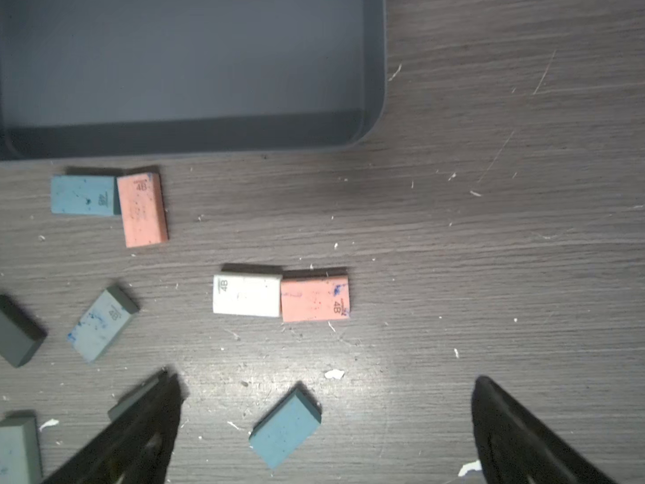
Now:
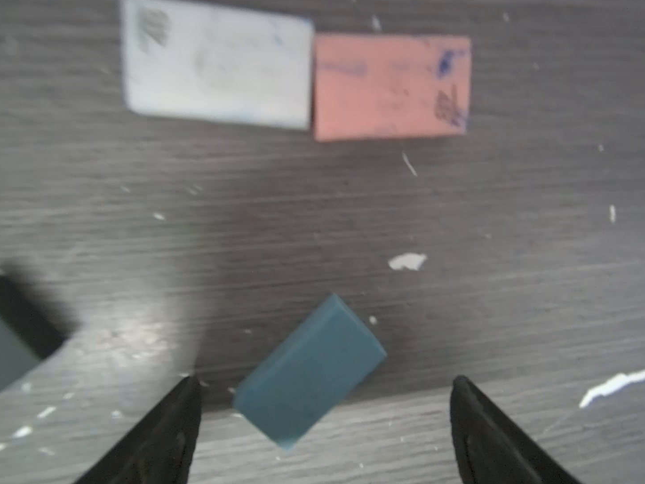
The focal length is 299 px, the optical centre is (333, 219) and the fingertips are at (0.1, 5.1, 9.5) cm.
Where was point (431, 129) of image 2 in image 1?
[333, 317]
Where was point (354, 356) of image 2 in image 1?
[305, 423]
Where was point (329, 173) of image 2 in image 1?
[293, 331]
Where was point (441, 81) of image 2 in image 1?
[335, 297]
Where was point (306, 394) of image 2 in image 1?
[281, 440]
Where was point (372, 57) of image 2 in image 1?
[303, 289]
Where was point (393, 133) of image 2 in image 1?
[315, 319]
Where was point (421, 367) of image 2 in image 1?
[348, 434]
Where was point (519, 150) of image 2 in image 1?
[389, 319]
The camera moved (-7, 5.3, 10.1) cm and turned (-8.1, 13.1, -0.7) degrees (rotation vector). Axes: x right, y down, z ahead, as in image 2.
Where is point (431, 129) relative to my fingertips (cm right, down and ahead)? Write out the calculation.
Same point in image 1: (333, 317)
Lens distortion: small
Corrected for the turn = (333, 317) rotated by (8.1, -13.1, 0.7) degrees = (264, 273)
Disparity in x = 264 - 431 = -167 px
Pixels from centre = 264 - 333 = -69 px
Depth = (focal length * move right - pixels from centre * move ahead) / disparity = (299 * (-7) - (-69) * 10.1) / (-167) = (-2093 - (-696.9)) / (-167) = -1396.1 / (-167) = 8.4 cm
Right of the camera ~ 2.7 cm
Down from the camera ~ -2.3 cm
Offset = (right, down, depth) - fingertips = (2.7, -2.3, 8.4) - (0.1, 5.1, 9.5) = (2.6, -7.4, -1.1) cm
Between the fingers? no
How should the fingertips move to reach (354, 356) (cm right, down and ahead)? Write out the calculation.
Same point in image 1: (305, 423)
Lens distortion: small
Corrected for the turn = (305, 423) rotated by (8.1, -13.1, 0.7) degrees = (236, 373)
Disparity in x = 236 - 354 = -118 px
Pixels from centre = 236 - 333 = -97 px
Depth = (focal length * move right - pixels from centre * move ahead) / disparity = (299 * (-7) - (-97) * 10.1) / (-118) = (-2093 - (-979.7)) / (-118) = -1113.3 / (-118) = 9.4 cm
Right of the camera ~ 0.7 cm
Down from the camera ~ 4.0 cm
Offset = (right, down, depth) - fingertips = (0.7, 4.0, 9.4) - (0.1, 5.1, 9.5) = (0.6, -1.1, -0.1) cm
Between the fingers? yes
